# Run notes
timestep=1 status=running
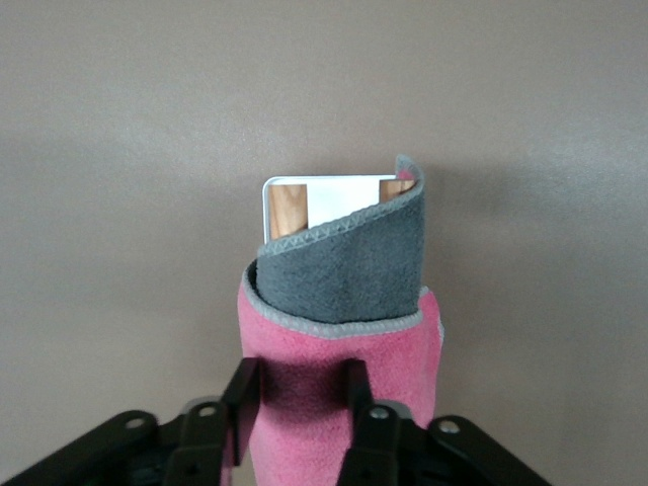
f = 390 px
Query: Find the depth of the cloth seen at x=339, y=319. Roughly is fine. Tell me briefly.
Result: 15 cm, roughly.
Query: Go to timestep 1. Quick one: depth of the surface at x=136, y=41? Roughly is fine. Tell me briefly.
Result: About 26 cm.
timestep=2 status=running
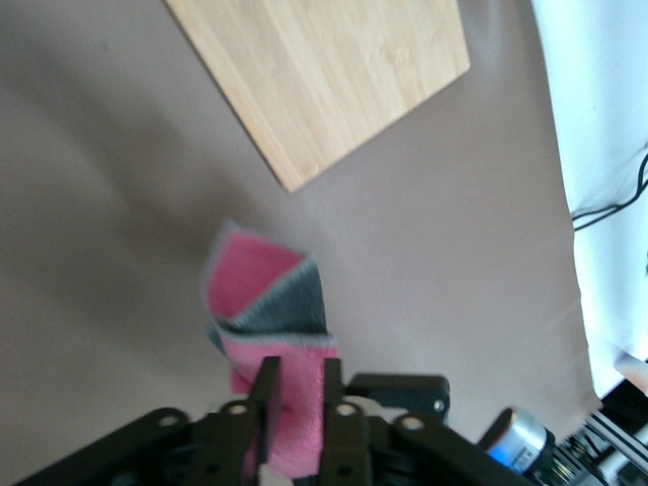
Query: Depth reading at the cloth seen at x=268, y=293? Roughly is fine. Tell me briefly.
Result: 16 cm, roughly.
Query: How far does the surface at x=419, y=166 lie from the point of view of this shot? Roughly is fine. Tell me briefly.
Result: Roughly 46 cm.
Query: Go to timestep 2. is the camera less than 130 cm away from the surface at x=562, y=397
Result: yes
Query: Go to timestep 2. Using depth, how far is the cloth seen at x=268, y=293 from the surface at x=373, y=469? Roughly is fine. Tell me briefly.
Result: Roughly 8 cm in a straight line.
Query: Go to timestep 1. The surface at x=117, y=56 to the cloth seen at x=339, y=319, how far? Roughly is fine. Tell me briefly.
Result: Around 24 cm, point to point.
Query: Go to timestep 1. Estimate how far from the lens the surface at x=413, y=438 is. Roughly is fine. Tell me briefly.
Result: Approximately 11 cm.
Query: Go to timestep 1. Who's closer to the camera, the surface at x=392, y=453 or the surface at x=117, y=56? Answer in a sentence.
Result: That would be the surface at x=392, y=453.
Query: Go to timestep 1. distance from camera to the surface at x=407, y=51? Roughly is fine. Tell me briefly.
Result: Maybe 25 cm.
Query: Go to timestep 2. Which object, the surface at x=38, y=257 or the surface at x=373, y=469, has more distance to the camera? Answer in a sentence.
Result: I think the surface at x=38, y=257.
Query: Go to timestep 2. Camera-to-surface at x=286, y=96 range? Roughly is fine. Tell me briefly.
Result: Depth: 35 cm.
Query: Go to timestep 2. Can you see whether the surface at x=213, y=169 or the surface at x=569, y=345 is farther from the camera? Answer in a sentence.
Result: I'd go with the surface at x=569, y=345.
